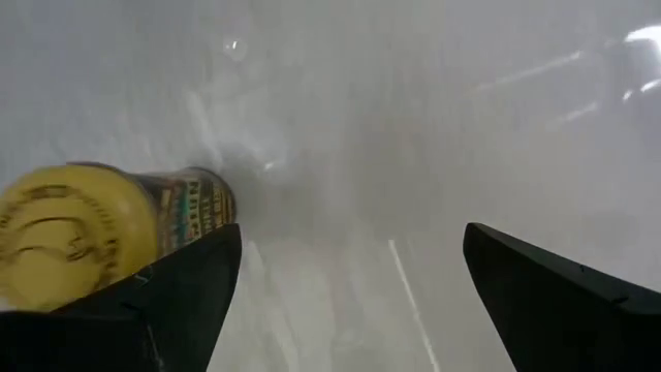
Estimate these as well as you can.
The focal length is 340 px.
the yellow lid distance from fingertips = 8.3 cm.
